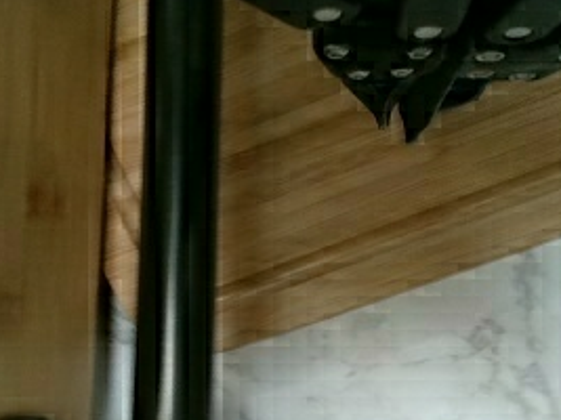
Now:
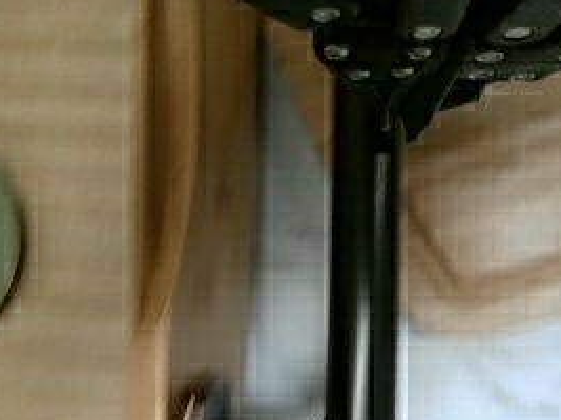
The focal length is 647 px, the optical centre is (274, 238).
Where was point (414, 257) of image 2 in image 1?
hidden
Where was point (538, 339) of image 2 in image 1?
[284, 357]
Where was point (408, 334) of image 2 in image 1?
hidden
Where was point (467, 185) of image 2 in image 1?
hidden
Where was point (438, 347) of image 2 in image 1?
hidden
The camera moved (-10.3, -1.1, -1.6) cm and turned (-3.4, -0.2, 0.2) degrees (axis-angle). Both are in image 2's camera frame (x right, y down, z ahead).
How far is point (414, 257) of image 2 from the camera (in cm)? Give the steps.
Same point in image 1: hidden, so can't triangulate
Depth by eye ~ 26.2 cm
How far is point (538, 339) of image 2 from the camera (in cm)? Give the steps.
Same point in image 1: (284, 357)
Lens distortion: small
Without the rotation = (284, 357) rotated by (3.4, 0.2, -0.2) degrees = (287, 318)
Parallax in x = 287 - 538 = -251 px
Pixels from centre = 287 - 274 = 13 px
Depth = (focal length * move right - pixels from centre * move ahead) / parallax = (647 * (-10.3) - 13 * (-1.6)) / (-251) = (-6664.1 - (-20.8)) / (-251) = -6643.3 / (-251) = 26.5 cm
